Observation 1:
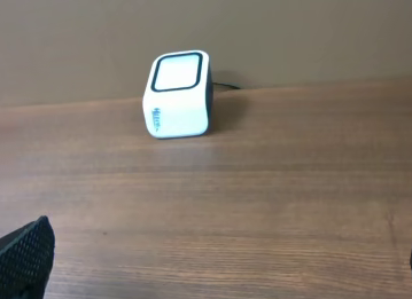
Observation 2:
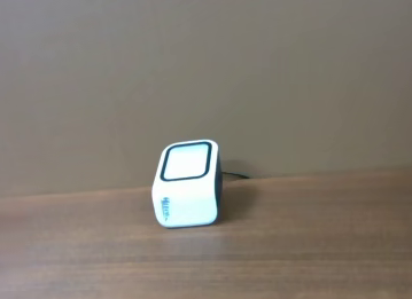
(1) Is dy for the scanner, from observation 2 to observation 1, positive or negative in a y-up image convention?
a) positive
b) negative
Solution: a) positive
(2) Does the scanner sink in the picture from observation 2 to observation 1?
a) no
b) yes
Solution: a) no
